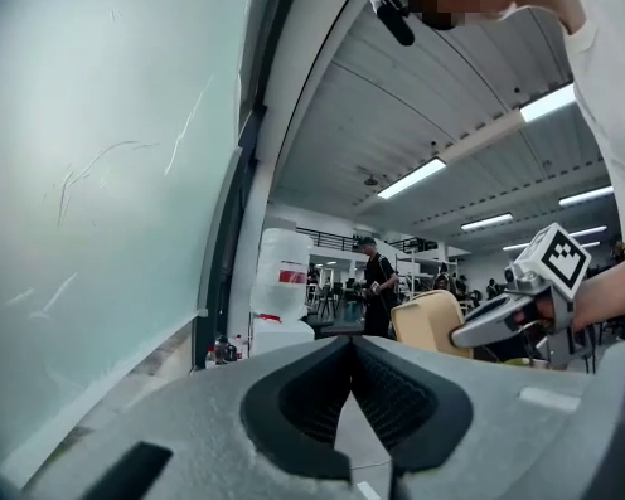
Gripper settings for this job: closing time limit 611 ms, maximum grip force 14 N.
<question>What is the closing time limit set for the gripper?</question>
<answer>611 ms</answer>
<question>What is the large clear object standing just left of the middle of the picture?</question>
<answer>It is a large water jug with a red and white label, sitting upside down on a white dispenser.</answer>
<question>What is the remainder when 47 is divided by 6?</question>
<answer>The remainder is 5, because 6 times 7 is 42 and 47 minus 42 is 5.</answer>
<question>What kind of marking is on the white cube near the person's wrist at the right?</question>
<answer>A black and white square marker pattern</answer>
<question>What's the camera's distance to the surface at (367, 126) (metres)?</question>
<answer>Around 1.93 m</answer>
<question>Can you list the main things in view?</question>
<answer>Gripper jaws, frosted panel, water jug, people, ceiling lights, tan object</answer>
<question>Tell me if the container near (431, 318) is beyond 0.39 m from the camera. Return a boolean.</question>
<answer>False</answer>
<question>distance from camera to the surface at (490, 193) (metres)?</question>
<answer>Around 2.55 m</answer>
